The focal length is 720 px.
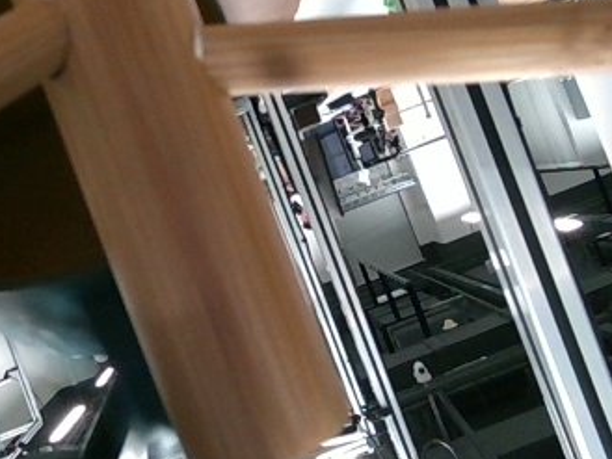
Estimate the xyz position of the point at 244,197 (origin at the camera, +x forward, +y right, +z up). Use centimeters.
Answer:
(9.5, -0.8, 0.4)

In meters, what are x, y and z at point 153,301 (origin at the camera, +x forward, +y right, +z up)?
(0.092, -0.020, -0.009)

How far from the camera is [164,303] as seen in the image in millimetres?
92

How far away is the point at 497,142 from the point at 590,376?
180mm

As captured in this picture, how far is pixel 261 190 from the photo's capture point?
0.099 metres

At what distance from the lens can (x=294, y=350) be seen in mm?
95

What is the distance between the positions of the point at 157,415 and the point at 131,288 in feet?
0.178

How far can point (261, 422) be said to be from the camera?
9.3 centimetres

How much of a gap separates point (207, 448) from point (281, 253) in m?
0.027

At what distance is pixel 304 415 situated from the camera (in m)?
0.095

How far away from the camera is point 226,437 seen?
93 millimetres

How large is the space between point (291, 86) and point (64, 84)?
3.0cm

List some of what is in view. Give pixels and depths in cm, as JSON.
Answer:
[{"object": "post", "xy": [134, 97], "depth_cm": 9.0}]

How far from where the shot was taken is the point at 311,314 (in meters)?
0.101

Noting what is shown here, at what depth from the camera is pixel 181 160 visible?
0.300 feet
